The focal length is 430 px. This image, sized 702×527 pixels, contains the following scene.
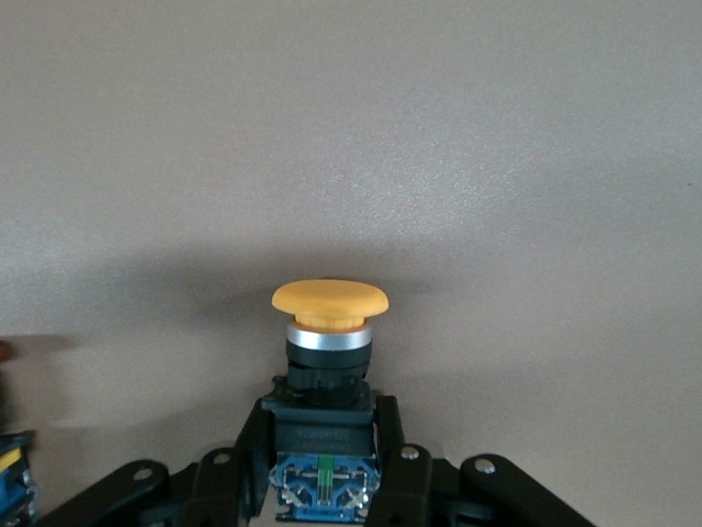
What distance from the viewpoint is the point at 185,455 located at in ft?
0.544

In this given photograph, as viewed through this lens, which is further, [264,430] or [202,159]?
[202,159]

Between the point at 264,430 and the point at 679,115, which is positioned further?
the point at 679,115

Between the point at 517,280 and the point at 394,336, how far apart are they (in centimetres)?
5.2

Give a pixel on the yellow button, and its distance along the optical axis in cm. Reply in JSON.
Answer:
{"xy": [328, 328], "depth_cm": 14.2}

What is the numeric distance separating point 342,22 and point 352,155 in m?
0.049

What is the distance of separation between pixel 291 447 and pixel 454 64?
0.148m

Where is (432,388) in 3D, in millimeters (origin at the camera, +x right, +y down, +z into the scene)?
(31, 48, 166)

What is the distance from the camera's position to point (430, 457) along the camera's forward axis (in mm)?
116

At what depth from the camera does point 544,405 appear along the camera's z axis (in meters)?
0.168

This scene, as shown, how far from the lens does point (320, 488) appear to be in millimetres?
136

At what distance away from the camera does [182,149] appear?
158 mm

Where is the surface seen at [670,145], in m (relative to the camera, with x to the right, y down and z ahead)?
(0.122, -0.046, 0.162)

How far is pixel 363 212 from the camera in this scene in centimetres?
16.1

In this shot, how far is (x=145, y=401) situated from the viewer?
164 mm

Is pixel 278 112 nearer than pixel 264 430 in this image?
No

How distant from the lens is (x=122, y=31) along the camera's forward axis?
0.506 ft

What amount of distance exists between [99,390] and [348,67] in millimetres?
156
